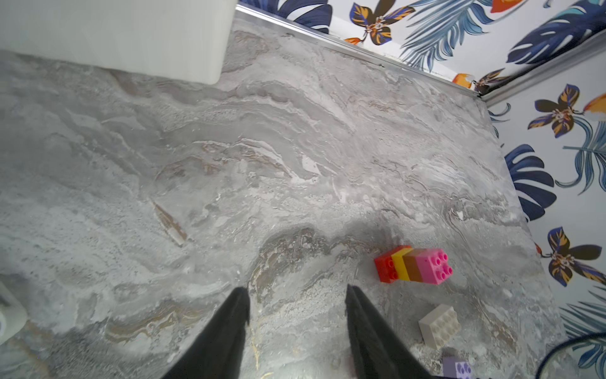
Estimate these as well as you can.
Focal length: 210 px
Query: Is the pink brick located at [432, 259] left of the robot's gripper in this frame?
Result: No
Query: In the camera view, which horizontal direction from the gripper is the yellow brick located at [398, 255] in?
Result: right
